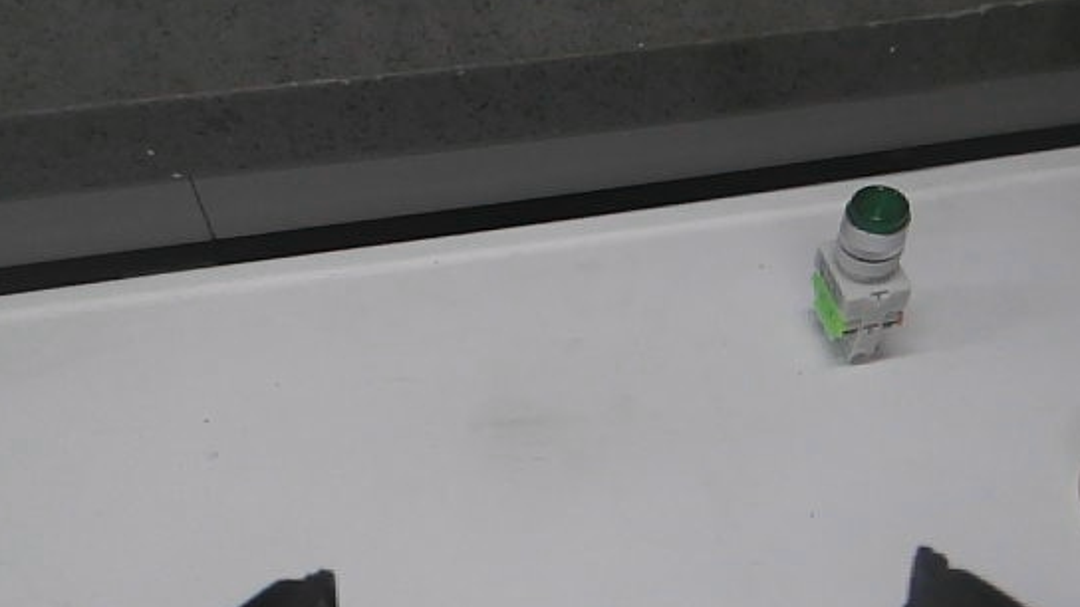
The breadth of the green-capped pushbutton located at (878,211) is about 25 mm.
The distance from the camera to the green-capped pushbutton located at (878,211) is 391 mm.
